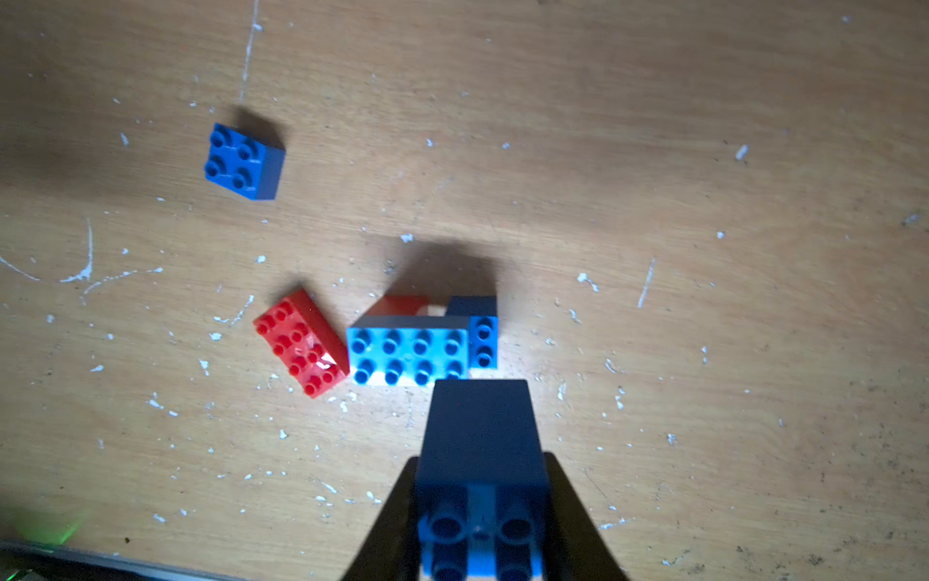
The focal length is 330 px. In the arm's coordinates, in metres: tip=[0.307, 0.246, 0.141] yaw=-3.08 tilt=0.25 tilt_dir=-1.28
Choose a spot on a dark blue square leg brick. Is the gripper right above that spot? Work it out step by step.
Dark blue square leg brick: at (483, 345)
Spot straight below the gripper: (471, 474)
Error right in the picture: about 0.002 m
Error up in the picture: about 0.000 m
Picture right, in the arm's axes = (cos(yaw), sin(yaw)) = (cos(-3.08), sin(-3.08)) = (-0.998, -0.062)
Picture up, in the arm's axes = (-sin(yaw), cos(yaw)) = (0.062, -0.998)
Move = error right * picture right + error up * picture up = 0.002 * (-0.998, -0.062) + 0.000 * (0.062, -0.998) = (-0.002, 0.000) m
Target = tip + move = (0.307, 0.246) + (-0.002, 0.000) = (0.305, 0.246) m
Distance to move = sqrt((-0.002)^2 + 0.000^2) = 0.002 m
Lined up (within 0.02 m)? 0.002 < 0.02, so yes
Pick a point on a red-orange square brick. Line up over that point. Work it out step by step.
Red-orange square brick: at (402, 304)
Spot straight below the gripper: (471, 474)
Error right in the picture: about -0.051 m
Error up in the picture: about 0.014 m
Picture right, in the arm's axes = (cos(yaw), sin(yaw)) = (cos(-3.08), sin(-3.08)) = (-0.998, -0.062)
Picture up, in the arm's axes = (-sin(yaw), cos(yaw)) = (0.062, -0.998)
Move = error right * picture right + error up * picture up = -0.051 * (-0.998, -0.062) + 0.014 * (0.062, -0.998) = (0.052, -0.011) m
Target = tip + move = (0.307, 0.246) + (0.052, -0.011) = (0.359, 0.235) m
Distance to move = sqrt(0.052^2 + (-0.011)^2) = 0.053 m
Lined up already (within 0.02 m)? 0.053 >= 0.02, so no
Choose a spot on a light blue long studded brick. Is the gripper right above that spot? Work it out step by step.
Light blue long studded brick: at (410, 352)
Spot straight below the gripper: (471, 474)
Error right in the picture: about -0.036 m
Error up in the picture: about 0.002 m
Picture right, in the arm's axes = (cos(yaw), sin(yaw)) = (cos(-3.08), sin(-3.08)) = (-0.998, -0.062)
Picture up, in the arm's axes = (-sin(yaw), cos(yaw)) = (0.062, -0.998)
Move = error right * picture right + error up * picture up = -0.036 * (-0.998, -0.062) + 0.002 * (0.062, -0.998) = (0.036, 0.000) m
Target = tip + move = (0.307, 0.246) + (0.036, 0.000) = (0.343, 0.246) m
Distance to move = sqrt(0.036^2 + 0.000^2) = 0.036 m
Lined up (within 0.02 m)? 0.036 >= 0.02, so no
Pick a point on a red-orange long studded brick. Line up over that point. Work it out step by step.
Red-orange long studded brick: at (300, 342)
Spot straight below the gripper: (471, 474)
Error right in the picture: about -0.119 m
Error up in the picture: about -0.009 m (as if seen from straight overhead; perspective puts the point's pixel above the landing spot)
Picture right, in the arm's axes = (cos(yaw), sin(yaw)) = (cos(-3.08), sin(-3.08)) = (-0.998, -0.062)
Picture up, in the arm's axes = (-sin(yaw), cos(yaw)) = (0.062, -0.998)
Move = error right * picture right + error up * picture up = -0.119 * (-0.998, -0.062) + (-0.009) * (0.062, -0.998) = (0.118, 0.016) m
Target = tip + move = (0.307, 0.246) + (0.118, 0.016) = (0.425, 0.262) m
Distance to move = sqrt(0.118^2 + 0.016^2) = 0.119 m
Lined up already (within 0.02 m)? 0.119 >= 0.02, so no
